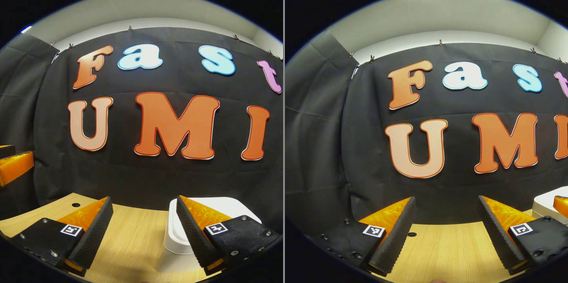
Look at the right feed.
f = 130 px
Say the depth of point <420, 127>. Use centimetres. 57.1 centimetres
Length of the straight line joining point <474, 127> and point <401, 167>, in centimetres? 39.6 centimetres
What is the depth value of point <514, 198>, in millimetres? 463 millimetres
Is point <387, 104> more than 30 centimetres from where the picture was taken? Yes
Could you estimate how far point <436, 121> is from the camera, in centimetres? 55.9 centimetres
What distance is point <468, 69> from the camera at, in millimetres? 551 millimetres
